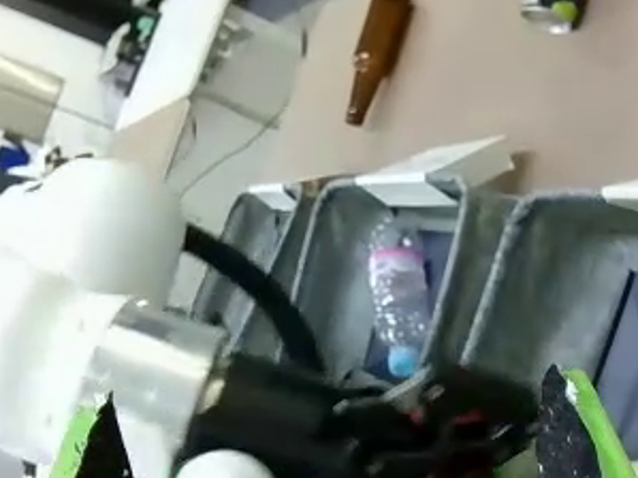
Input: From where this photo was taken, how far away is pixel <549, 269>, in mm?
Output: 550 mm
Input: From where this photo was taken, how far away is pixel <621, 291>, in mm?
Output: 537 mm
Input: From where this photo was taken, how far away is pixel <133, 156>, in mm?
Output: 2635 mm
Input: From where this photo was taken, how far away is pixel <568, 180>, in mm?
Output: 648 mm
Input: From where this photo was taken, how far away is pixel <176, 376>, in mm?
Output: 331 mm
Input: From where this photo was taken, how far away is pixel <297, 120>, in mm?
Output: 1295 mm
